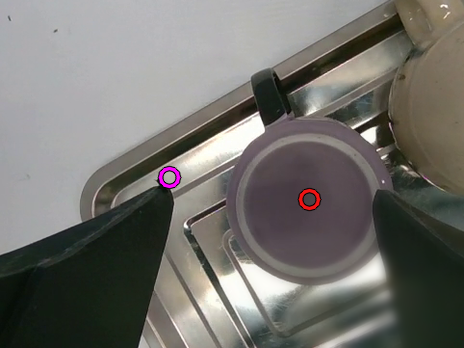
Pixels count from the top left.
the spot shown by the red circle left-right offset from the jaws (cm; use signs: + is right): 1.7
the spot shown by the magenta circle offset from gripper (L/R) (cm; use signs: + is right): -7.9
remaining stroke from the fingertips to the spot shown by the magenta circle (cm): 7.8
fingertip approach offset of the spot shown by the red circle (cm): 1.6
